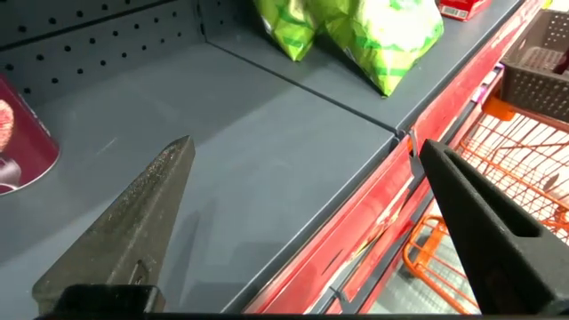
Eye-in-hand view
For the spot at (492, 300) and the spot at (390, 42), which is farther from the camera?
spot at (390, 42)
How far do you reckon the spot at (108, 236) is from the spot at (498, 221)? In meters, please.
0.107
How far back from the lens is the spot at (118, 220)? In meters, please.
0.080
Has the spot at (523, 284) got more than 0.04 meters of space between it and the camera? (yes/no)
Yes.
